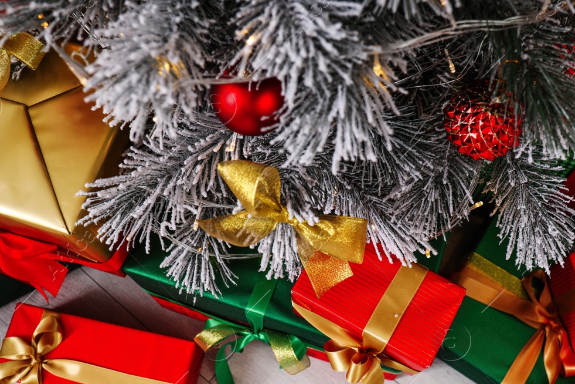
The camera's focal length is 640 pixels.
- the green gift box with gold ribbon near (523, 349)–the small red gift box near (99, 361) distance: 44.9 centimetres
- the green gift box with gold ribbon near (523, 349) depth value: 66.6 centimetres
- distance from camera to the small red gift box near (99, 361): 67.9 centimetres
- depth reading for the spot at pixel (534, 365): 67.1 centimetres
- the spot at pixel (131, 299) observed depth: 75.8 centimetres
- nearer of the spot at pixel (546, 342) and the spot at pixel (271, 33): the spot at pixel (271, 33)
